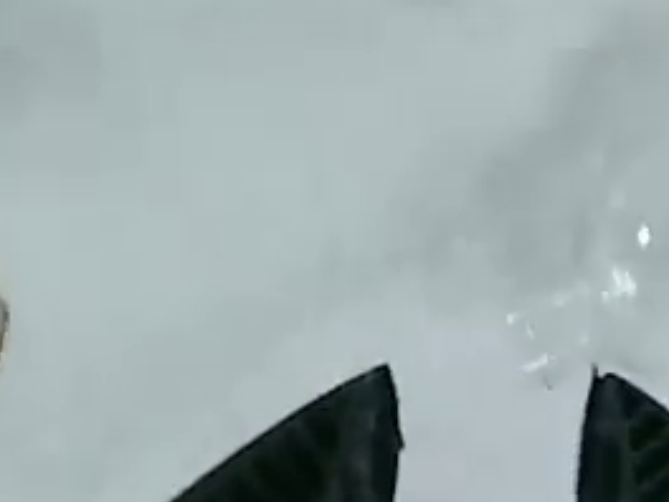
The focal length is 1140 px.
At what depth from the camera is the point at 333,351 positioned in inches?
8.33

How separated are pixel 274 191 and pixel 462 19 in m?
0.043

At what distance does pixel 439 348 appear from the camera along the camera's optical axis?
21.0 centimetres

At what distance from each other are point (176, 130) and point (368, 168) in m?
0.032

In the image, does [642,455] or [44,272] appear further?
[44,272]

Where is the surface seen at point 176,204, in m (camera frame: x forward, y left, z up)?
(0.200, 0.027, 0.008)

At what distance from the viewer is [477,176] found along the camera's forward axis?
0.197m

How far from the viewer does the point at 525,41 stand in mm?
188

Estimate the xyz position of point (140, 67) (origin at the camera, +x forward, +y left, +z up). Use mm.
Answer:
(191, 31, 29)

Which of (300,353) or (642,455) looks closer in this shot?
(642,455)

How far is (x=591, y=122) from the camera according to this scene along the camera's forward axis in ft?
0.631

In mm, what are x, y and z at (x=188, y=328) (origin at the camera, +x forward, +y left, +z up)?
(210, 26, -14)

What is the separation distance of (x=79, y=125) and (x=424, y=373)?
0.074 meters

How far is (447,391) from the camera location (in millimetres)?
214

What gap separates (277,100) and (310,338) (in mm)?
45

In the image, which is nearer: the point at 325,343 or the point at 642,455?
the point at 642,455

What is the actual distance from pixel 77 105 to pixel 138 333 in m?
0.042

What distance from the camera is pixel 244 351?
21.2 cm

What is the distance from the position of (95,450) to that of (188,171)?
60mm

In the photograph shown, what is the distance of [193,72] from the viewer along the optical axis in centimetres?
19.1

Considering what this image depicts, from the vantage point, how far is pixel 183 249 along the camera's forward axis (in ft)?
0.667
